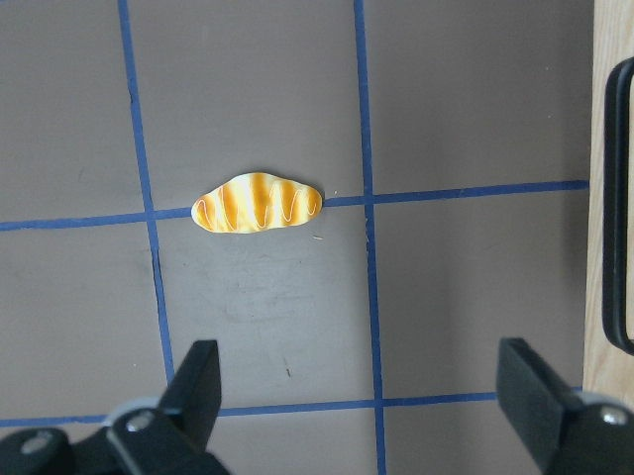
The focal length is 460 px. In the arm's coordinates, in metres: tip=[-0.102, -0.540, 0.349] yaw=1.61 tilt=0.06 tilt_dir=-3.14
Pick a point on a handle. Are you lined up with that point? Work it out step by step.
Handle: pixel (619, 81)
Where the gripper would land: (342, 224)
Gap right in the image: about 0.149 m
Gap up in the image: about 0.106 m
Image right, in the arm's axes = (cos(yaw), sin(yaw)) = (cos(1.61), sin(1.61)) = (-0.039, 0.999)
Image up, in the arm's axes = (-sin(yaw), cos(yaw)) = (-0.999, -0.039)
Move = gap right * image right + gap up * image up = 0.149 * (-0.039, 0.999) + 0.106 * (-0.999, -0.039) = (-0.112, 0.145) m
Target = tip + move = (-0.102, -0.540) + (-0.112, 0.145) = (-0.214, -0.395) m
Length of the move = sqrt((-0.112)^2 + 0.145^2) = 0.183 m
Lined up (within 0.02 m)? 0.183 >= 0.02, so no
